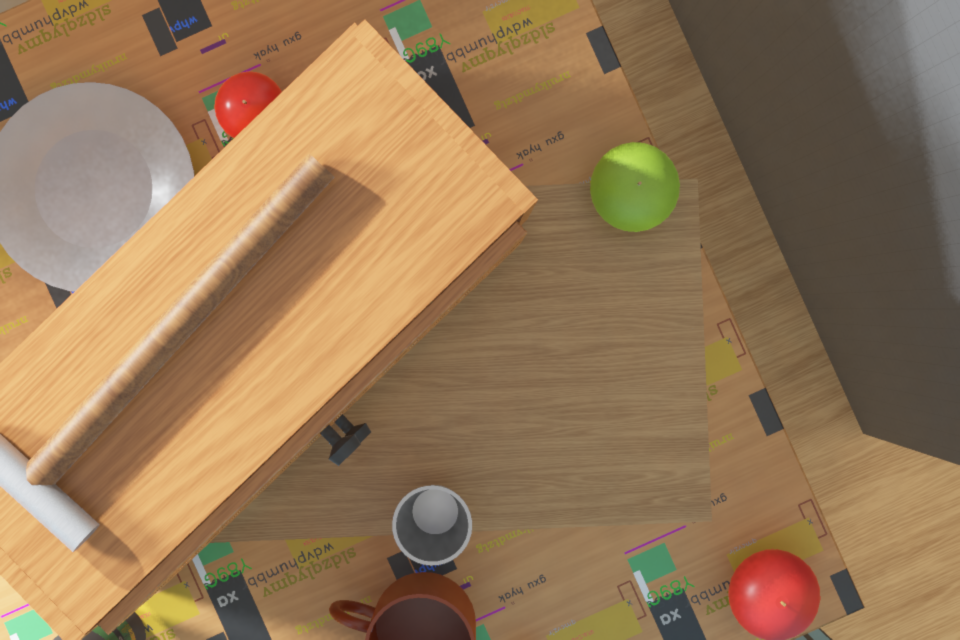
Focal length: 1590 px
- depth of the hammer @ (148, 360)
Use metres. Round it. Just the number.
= 1.1
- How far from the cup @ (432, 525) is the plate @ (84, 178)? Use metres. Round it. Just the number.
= 0.4
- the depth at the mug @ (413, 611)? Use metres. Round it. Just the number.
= 1.4
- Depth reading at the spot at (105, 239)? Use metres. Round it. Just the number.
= 1.4
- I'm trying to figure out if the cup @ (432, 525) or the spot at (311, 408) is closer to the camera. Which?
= spot at (311, 408)
